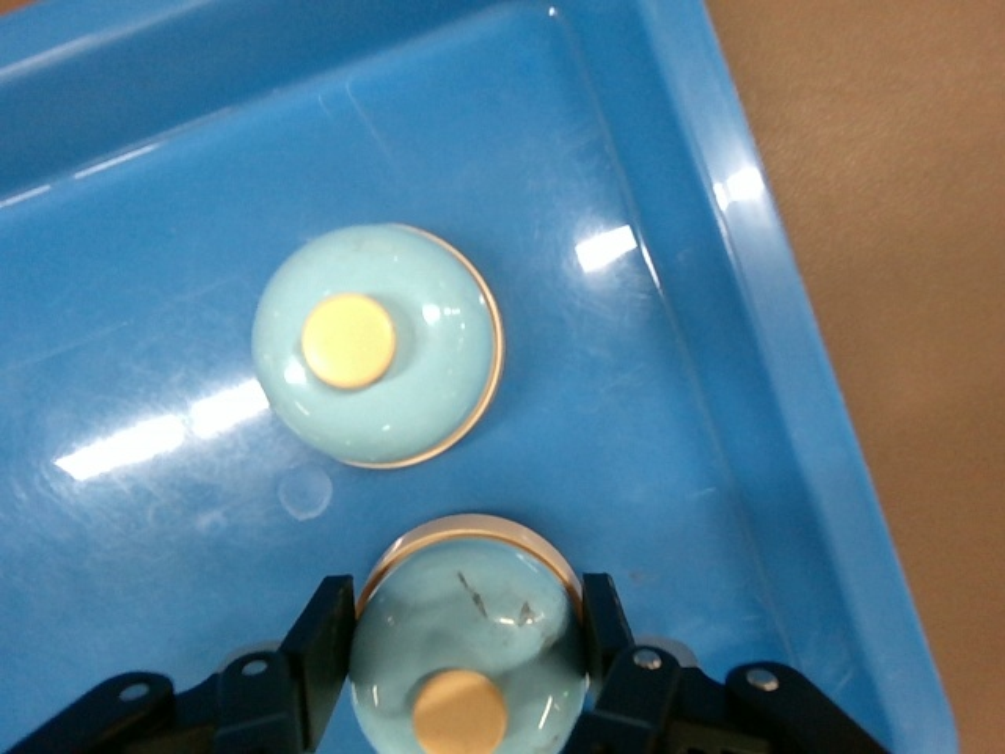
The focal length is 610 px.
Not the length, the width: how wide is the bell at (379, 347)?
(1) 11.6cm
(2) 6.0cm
(2)
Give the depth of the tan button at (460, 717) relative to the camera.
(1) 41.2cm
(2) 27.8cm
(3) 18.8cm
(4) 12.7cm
(4)
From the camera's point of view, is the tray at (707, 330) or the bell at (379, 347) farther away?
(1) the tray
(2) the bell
(1)
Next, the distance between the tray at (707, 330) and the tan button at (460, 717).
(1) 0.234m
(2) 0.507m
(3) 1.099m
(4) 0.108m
(4)
